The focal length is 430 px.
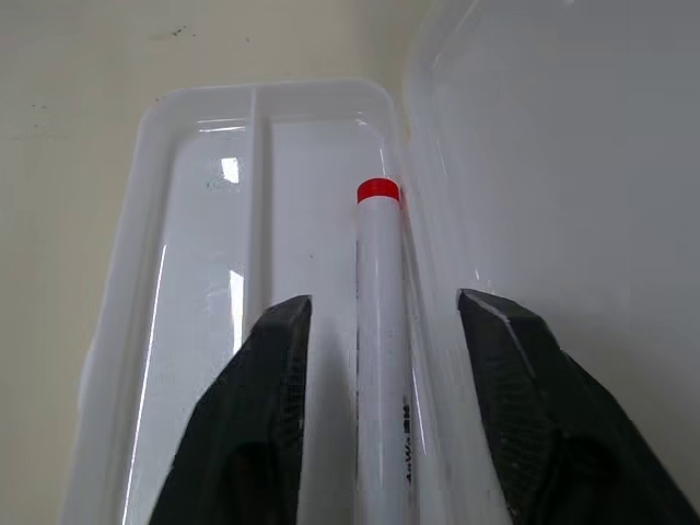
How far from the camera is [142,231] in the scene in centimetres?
13.9

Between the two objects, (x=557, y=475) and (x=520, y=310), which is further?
(x=520, y=310)

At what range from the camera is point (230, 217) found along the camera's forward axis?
0.467ft

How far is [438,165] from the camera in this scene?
0.150 metres

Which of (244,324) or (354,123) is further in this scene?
(354,123)

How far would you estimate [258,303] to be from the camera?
0.128 metres

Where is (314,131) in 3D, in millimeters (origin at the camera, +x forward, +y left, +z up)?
(160, 12, 49)

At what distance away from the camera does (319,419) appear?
0.110 metres

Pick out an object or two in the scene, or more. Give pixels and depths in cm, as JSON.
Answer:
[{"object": "red marker", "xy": [383, 284], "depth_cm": 11.4}]

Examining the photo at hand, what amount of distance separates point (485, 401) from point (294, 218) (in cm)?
8.3

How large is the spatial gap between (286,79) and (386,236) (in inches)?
3.67

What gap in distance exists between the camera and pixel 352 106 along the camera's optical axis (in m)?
0.166

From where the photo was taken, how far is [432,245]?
0.134 meters

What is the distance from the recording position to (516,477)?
0.237 feet

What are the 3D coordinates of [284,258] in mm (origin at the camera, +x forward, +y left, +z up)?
(135, 19, 1)

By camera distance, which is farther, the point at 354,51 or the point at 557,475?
the point at 354,51

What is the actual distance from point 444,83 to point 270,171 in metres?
0.078

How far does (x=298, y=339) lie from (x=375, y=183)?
0.065 metres
